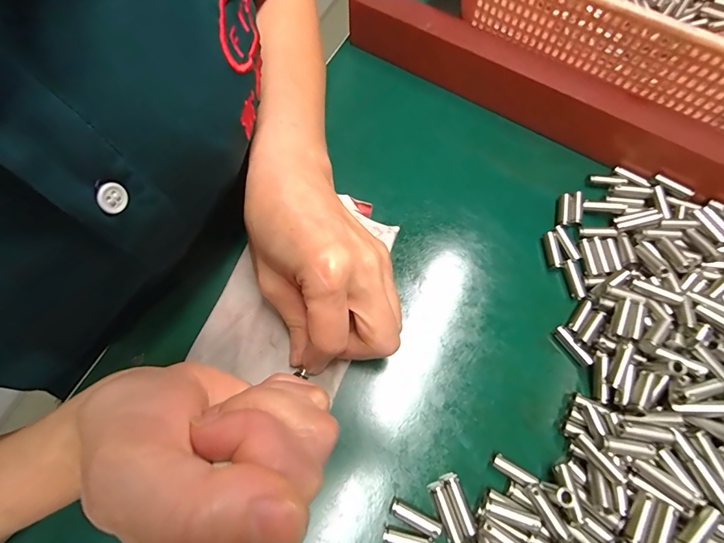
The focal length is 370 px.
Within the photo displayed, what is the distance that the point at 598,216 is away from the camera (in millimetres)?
251

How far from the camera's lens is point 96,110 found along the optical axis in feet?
0.378

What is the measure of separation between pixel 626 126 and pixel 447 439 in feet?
0.742

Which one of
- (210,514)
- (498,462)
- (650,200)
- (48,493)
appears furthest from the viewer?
(650,200)

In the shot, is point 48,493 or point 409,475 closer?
point 48,493

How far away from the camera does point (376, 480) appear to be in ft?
0.619

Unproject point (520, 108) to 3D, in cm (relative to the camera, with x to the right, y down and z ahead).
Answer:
(11.7, -12.1, 27.2)

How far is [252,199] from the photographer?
0.186 metres

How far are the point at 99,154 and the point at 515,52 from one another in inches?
10.35

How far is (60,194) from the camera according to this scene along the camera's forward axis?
0.113m

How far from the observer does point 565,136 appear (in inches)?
10.60

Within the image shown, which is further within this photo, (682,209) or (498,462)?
(682,209)

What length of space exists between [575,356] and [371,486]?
0.441 feet

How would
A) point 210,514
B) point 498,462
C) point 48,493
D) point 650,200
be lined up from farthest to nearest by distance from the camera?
point 650,200 → point 498,462 → point 48,493 → point 210,514

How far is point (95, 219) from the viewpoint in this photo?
0.126 meters

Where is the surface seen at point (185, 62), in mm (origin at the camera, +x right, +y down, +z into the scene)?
(-65, -77, 135)

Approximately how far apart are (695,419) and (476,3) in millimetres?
302

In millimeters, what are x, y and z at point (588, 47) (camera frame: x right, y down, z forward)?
(156, -154, 254)

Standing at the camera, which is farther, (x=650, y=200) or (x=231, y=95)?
(x=650, y=200)

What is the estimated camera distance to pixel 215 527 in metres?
0.080

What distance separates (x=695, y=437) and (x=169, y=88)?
27.4 cm

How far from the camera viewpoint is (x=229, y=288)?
0.726ft

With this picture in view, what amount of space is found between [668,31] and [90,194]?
301 millimetres
